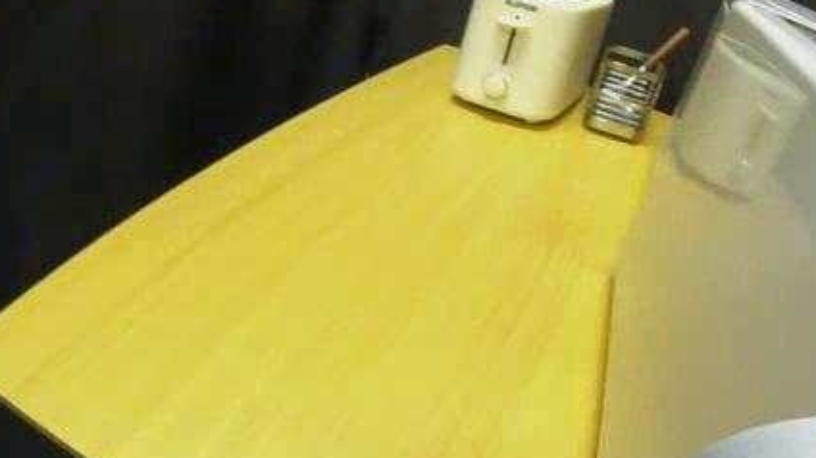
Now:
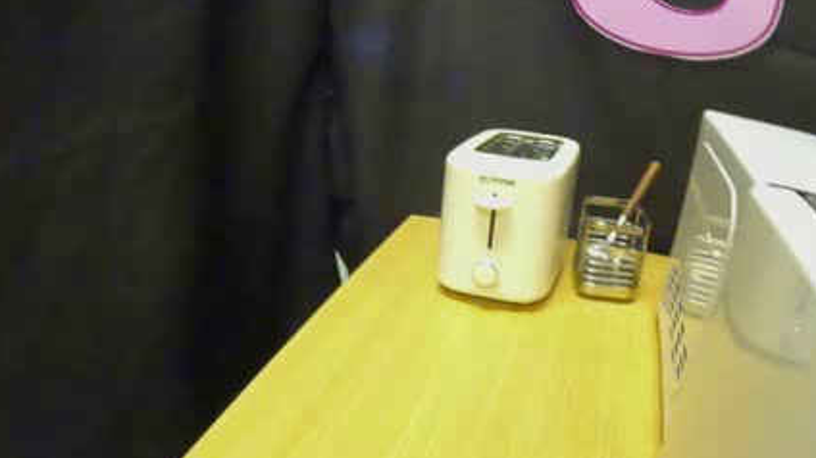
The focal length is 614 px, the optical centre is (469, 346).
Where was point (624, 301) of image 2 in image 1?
[628, 141]
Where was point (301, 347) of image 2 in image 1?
[302, 126]
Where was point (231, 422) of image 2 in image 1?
[219, 173]
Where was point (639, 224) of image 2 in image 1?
[657, 73]
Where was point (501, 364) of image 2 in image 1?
[491, 161]
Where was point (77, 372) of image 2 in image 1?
[90, 138]
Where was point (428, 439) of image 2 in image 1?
[398, 208]
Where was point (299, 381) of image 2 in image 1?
[292, 150]
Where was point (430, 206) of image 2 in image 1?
[458, 31]
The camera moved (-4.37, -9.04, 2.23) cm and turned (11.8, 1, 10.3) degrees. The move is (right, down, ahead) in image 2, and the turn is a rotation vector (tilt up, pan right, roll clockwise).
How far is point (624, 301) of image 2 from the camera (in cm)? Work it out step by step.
Match in image 1: (628, 141)
Lens distortion: too large to triangulate
Depth by eye ≈ 67.5 cm
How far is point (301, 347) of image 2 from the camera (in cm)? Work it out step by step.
Match in image 1: (302, 126)
Lens distortion: too large to triangulate
Depth by eye ≈ 54.0 cm
